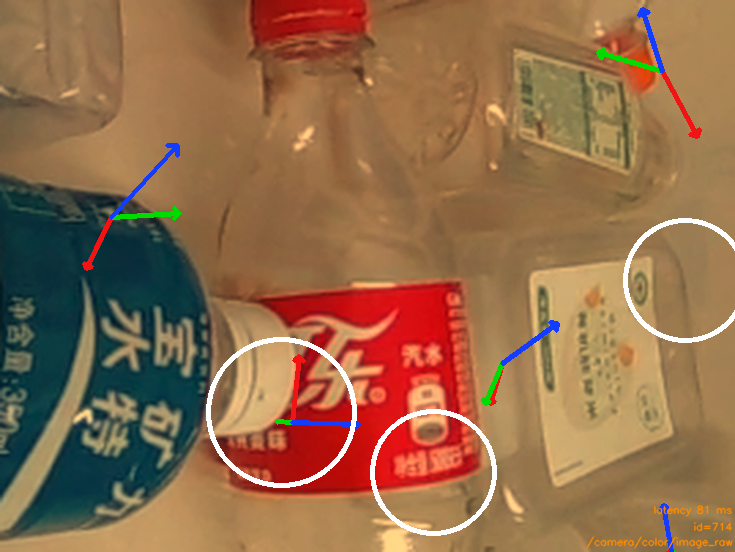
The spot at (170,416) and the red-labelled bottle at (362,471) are 7.0cm apart.
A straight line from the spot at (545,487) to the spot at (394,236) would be 9.1cm long.
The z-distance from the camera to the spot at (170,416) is 18.6cm.
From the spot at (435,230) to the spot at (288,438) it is 6.3cm.
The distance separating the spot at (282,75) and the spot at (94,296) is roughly 11.3cm.
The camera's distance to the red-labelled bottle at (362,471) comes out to 24.5cm.
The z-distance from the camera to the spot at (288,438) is 24.7cm.
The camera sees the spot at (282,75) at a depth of 27.2cm.
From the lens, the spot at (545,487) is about 30.6cm away.
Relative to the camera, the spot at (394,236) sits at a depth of 26.0cm.
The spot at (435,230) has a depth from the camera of 26.8cm.
